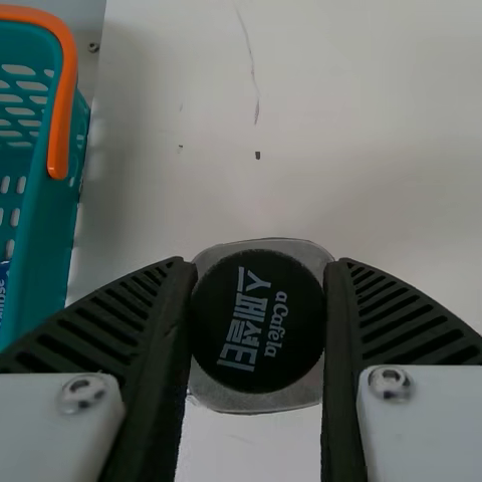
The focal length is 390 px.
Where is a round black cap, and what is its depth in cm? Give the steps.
Position in the image: (257, 311)
Endpoints: (257, 250), (257, 392)
Apparent span = 392 - 250 = 142 px
True span: about 3.8 cm
Depth = focal length * true span / apparent span = 390 * 3.8 / 142 = 10.4 cm
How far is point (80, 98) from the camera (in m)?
0.279
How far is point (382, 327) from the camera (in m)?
0.091
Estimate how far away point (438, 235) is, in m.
0.285
